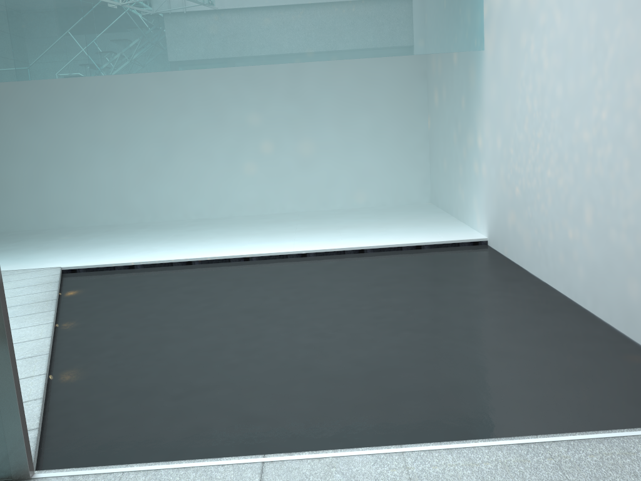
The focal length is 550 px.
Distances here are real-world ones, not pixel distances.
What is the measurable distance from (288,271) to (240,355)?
162 cm

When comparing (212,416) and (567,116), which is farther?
(567,116)

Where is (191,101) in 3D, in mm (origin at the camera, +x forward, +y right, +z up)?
(6816, -1588, 1475)

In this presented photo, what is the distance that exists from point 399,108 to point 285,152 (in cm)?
151

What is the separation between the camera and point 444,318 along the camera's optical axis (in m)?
3.10

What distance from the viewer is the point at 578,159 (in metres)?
3.08

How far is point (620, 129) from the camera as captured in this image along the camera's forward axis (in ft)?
8.65

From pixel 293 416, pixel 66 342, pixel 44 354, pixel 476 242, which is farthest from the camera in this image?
pixel 476 242

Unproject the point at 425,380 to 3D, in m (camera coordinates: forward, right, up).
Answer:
(2.38, 0.45, -0.68)

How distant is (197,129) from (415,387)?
528 cm

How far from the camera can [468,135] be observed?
5185mm

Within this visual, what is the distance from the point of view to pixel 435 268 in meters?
4.16

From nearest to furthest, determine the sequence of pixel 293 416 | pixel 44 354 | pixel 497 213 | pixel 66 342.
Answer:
pixel 293 416, pixel 44 354, pixel 66 342, pixel 497 213

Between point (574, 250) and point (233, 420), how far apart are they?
217 cm

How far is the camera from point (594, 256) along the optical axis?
297 centimetres

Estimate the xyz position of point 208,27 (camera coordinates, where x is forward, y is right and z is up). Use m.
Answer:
(4.49, -0.90, 1.56)

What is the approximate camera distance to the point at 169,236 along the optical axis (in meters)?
5.93

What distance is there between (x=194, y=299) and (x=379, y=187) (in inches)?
147

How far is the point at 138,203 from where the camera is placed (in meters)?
7.01

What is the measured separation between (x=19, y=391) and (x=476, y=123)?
4.18 m

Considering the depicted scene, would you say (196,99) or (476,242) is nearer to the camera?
(476,242)

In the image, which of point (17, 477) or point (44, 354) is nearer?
point (17, 477)

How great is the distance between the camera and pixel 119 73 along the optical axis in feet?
14.9
